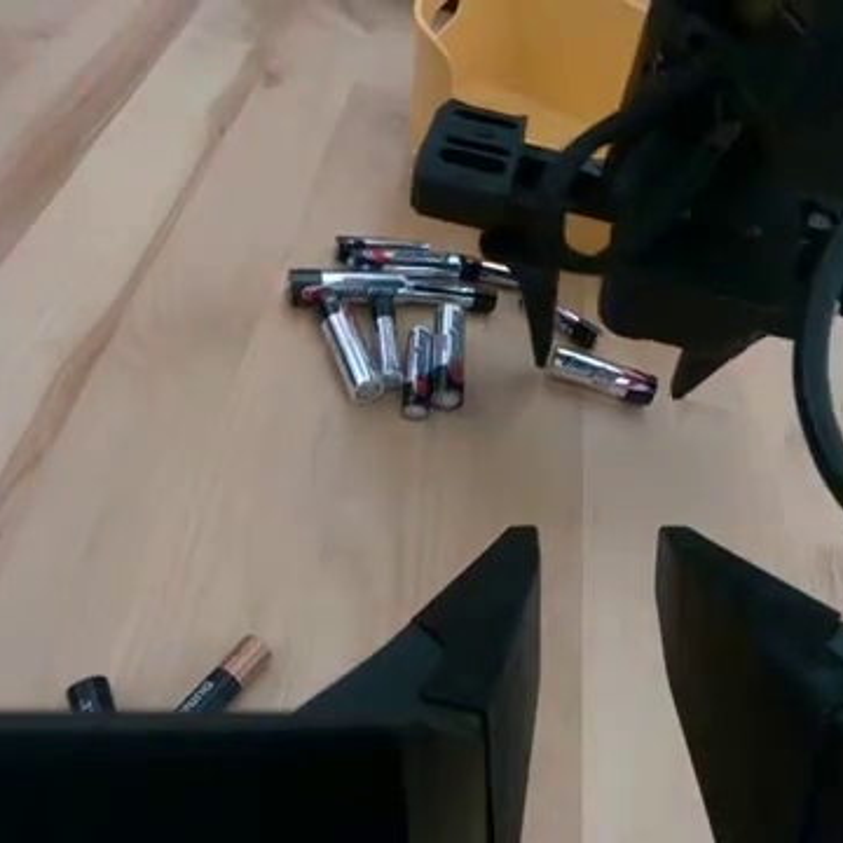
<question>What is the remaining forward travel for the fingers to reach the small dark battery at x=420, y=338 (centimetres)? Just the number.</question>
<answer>21.6</answer>
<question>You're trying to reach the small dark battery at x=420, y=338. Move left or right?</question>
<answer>left</answer>
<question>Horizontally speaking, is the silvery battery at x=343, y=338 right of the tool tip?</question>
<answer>Nope.</answer>
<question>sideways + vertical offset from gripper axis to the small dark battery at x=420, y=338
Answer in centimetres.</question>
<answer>5.6 to the left, 2.3 down</answer>
